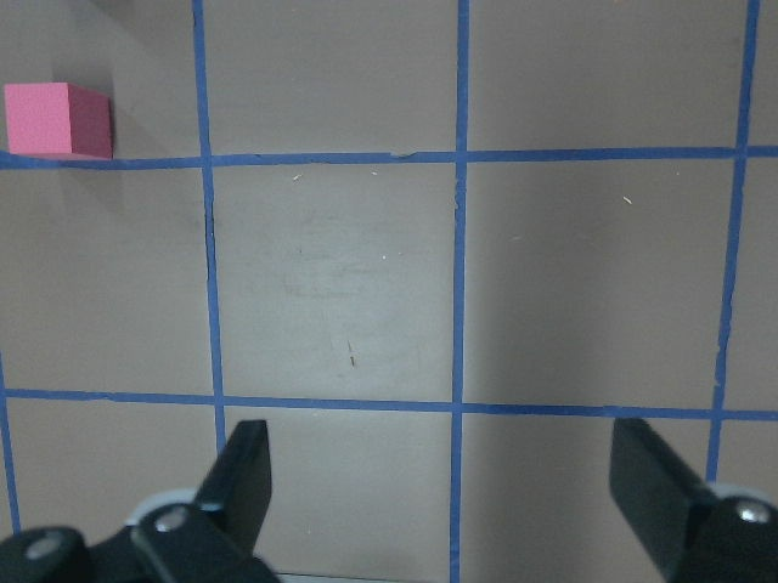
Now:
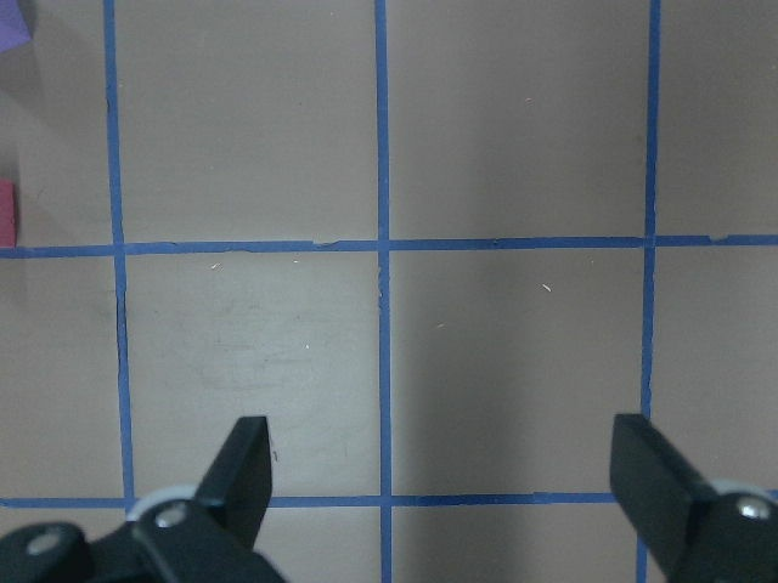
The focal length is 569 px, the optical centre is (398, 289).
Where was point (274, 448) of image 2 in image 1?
[351, 354]
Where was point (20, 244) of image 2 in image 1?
[116, 156]
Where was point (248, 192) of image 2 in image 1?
[328, 104]
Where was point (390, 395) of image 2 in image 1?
[464, 306]
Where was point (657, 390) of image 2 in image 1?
[738, 308]
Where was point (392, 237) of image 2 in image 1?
[469, 148]
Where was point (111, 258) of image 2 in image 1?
[199, 169]
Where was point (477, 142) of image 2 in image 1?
[560, 48]
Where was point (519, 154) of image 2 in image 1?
[605, 60]
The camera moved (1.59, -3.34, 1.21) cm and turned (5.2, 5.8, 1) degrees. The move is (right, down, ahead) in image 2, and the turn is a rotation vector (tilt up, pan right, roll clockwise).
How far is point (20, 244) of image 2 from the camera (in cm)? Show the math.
In image 1: (116, 156)
Lens distortion: small
Without the rotation = (116, 156) rotated by (-5.2, -5.8, -1) degrees = (44, 209)
Disparity in y = 209 − 244 = -35 px
Pixels from centre = 209 − 289 = -80 px
Depth = (focal length × move down − pixels from centre × move ahead) ÷ disparity = (569 × (-3.34) − (-80) × 1.21) ÷ (-35) = (-1900.46 − (-96.8)) ÷ (-35) = -1803.66 ÷ (-35) = 51.5 cm
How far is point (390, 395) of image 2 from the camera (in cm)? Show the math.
In image 1: (464, 306)
Lens distortion: small
Without the rotation = (464, 306) rotated by (-5.2, -5.8, -1) degrees = (407, 357)
Disparity in y = 357 − 395 = -38 px
Pixels from centre = 357 − 289 = 68 px
Depth = (focal length × move down − pixels from centre × move ahead) ÷ disparity = (569 × (-3.34) − 68 × 1.21) ÷ (-38) = (-1900.46 − 82.28) ÷ (-38) = -1982.74 ÷ (-38) = 52.2 cm
